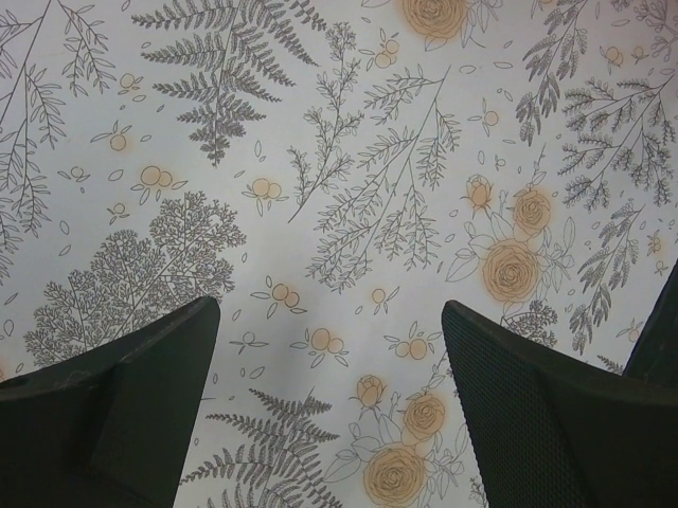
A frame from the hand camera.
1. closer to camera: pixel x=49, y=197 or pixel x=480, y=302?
Pixel x=49, y=197
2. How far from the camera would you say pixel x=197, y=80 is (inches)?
9.0 inches
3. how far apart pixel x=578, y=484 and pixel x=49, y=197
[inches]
9.9 inches
